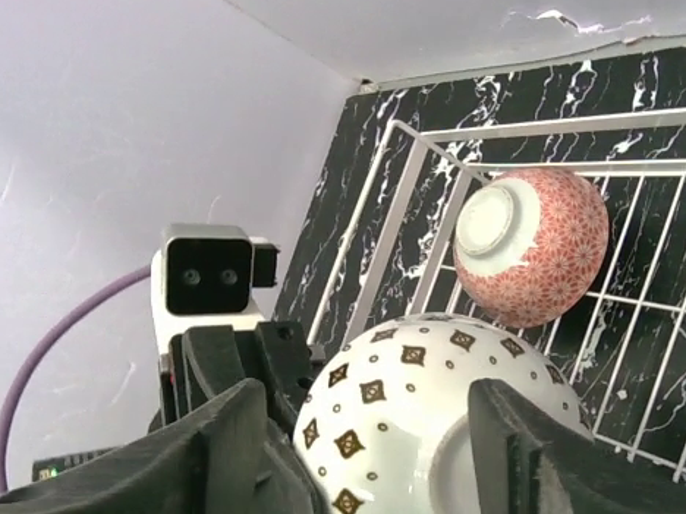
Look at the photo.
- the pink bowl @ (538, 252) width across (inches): 3.8
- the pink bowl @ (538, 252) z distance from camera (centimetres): 35.8
